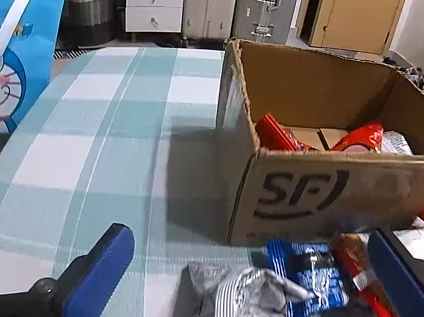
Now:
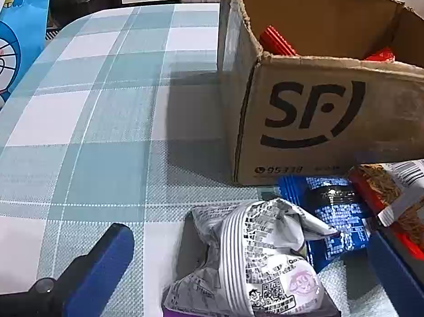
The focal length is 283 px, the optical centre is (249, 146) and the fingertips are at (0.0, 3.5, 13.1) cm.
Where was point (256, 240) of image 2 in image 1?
[244, 302]
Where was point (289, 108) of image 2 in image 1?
[279, 191]
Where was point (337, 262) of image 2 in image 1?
[315, 316]
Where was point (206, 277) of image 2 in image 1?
out of view
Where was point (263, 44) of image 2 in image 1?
[260, 135]
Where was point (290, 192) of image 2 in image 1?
[276, 256]
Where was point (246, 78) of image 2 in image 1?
[243, 164]
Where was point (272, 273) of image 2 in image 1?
out of view
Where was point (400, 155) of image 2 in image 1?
[379, 224]
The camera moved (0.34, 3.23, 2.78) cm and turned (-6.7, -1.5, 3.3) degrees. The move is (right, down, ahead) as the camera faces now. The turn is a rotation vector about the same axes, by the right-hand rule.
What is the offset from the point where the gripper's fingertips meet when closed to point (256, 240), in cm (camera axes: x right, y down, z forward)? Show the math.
Same point in image 1: (244, 302)
Lens distortion: too large to triangulate
Depth by eye ≈ 15.3 cm
Right of the camera ≈ 0.4 cm
Down from the camera ≈ 5.3 cm
Offset = (right, down, depth) - fingertips = (0.4, 5.3, 15.3) - (0.0, 3.5, 13.1) = (0.4, 1.8, 2.2) cm
Would the fingertips close on that exact spot? no
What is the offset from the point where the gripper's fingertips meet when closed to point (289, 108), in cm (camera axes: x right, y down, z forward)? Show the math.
Same point in image 1: (279, 191)
Lens distortion: small
With the camera's turn undone = (279, 191) rotated by (6.7, 1.5, -3.3) degrees = (288, 156)
Disparity in y = 156 - 108 = 48 px
Pixels from centre = 156 - 146 = 10 px
Depth = (focal length * move down - pixels from centre * move ahead) / disparity = (283 * 3.23 - 10 * 2.78) / 48 = (914.09 - 27.8) / 48 = 886.29 / 48 = 18.5 cm
Right of the camera = (x - centre x) * depth / focal length = (289 - 249) * 18.5 / 283 = 2.6 cm
Down from the camera = (y - centre y) * depth / focal length = (108 - 146) * 18.5 / 283 = -2.5 cm
Offset = (right, down, depth) - fingertips = (2.6, -2.5, 18.5) - (0.0, 3.5, 13.1) = (2.6, -6.0, 5.4) cm
Would the fingertips close on that exact spot? no
